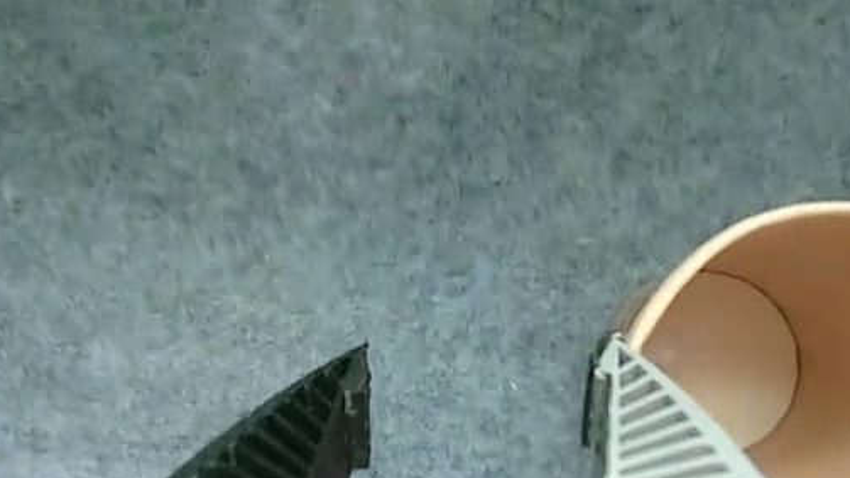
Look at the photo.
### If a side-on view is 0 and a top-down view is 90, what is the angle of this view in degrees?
84

